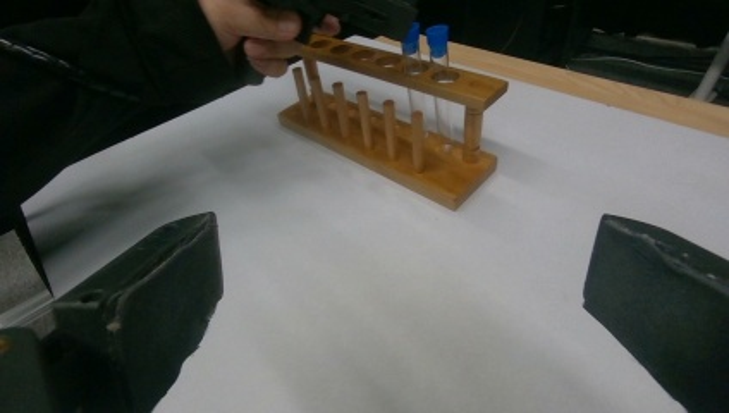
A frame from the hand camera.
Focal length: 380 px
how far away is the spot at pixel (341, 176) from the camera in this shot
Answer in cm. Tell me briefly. The spot at pixel (341, 176) has a depth from the camera of 36 cm.
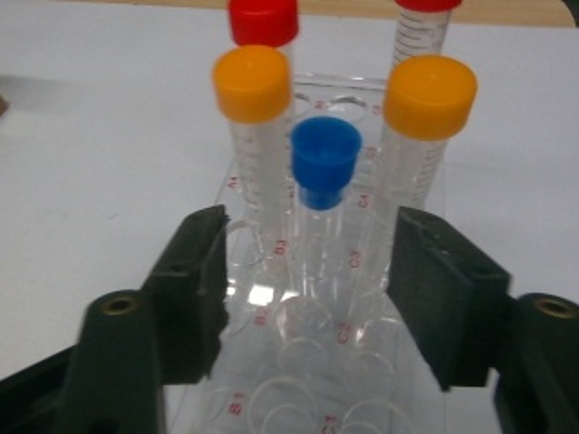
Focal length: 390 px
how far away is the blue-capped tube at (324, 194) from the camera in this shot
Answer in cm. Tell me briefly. The blue-capped tube at (324, 194) has a depth from the camera of 10 cm.
